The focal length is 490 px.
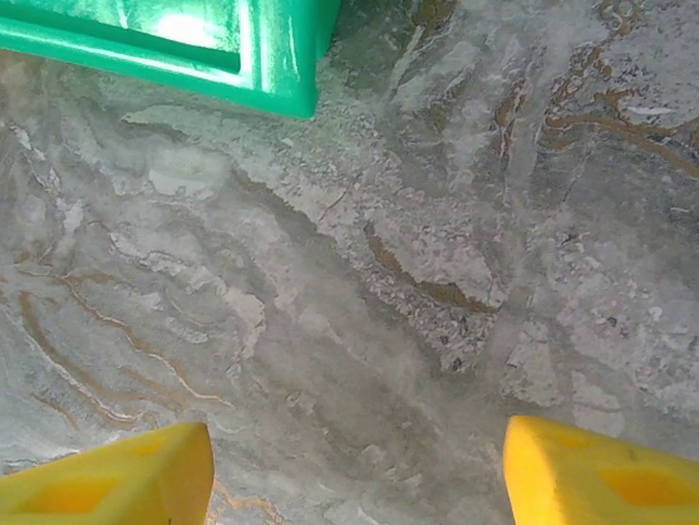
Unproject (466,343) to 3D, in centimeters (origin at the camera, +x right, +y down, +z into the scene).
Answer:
(2.9, 2.0, 12.3)

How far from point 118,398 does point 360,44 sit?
120 millimetres

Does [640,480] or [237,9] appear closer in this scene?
[640,480]

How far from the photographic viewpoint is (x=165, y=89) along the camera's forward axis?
14.5 centimetres

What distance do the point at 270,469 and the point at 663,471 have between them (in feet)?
0.30

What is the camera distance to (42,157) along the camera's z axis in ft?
0.49

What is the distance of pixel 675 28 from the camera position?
123 millimetres

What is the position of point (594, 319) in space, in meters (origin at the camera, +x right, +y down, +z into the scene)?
(0.060, 0.014, 0.119)

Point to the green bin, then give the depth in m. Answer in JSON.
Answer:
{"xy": [201, 19], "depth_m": 0.103}

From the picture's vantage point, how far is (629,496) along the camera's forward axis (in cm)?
7.2

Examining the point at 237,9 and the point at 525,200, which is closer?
the point at 237,9

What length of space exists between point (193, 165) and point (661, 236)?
0.12 metres

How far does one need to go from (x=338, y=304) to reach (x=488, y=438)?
5.0cm

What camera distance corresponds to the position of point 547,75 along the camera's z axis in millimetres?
127

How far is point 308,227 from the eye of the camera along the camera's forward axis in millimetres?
133

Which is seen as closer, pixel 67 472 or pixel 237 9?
pixel 67 472

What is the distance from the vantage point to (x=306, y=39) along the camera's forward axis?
97 millimetres

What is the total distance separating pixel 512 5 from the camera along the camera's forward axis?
0.13 m
